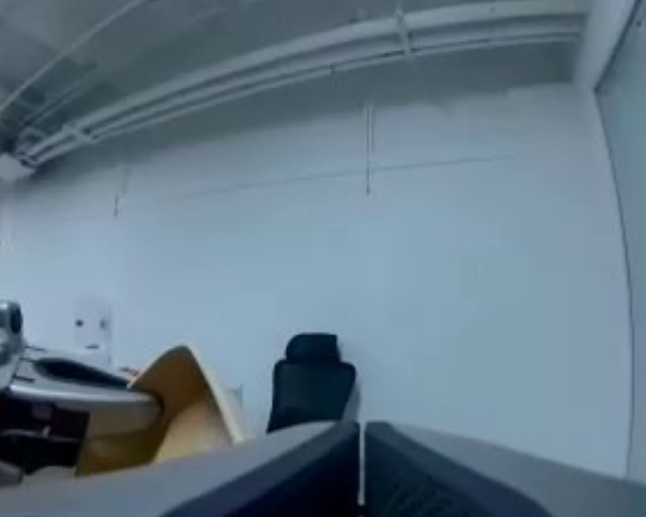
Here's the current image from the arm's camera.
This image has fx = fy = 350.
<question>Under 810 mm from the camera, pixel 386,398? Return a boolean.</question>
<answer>False</answer>
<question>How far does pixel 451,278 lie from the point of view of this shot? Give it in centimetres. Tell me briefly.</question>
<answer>Pixel 451,278 lies at roughly 187.6 cm from the camera.</answer>
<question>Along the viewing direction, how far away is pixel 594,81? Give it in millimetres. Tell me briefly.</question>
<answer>The distance from the camera to pixel 594,81 is 1389 mm.</answer>
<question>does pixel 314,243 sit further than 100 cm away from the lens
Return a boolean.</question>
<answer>True</answer>
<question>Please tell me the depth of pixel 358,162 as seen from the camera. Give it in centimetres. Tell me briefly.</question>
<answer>The z-distance from the camera to pixel 358,162 is 223.8 cm.</answer>
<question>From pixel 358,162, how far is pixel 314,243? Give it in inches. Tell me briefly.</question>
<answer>The distance of pixel 358,162 from pixel 314,243 is about 23.9 in.</answer>
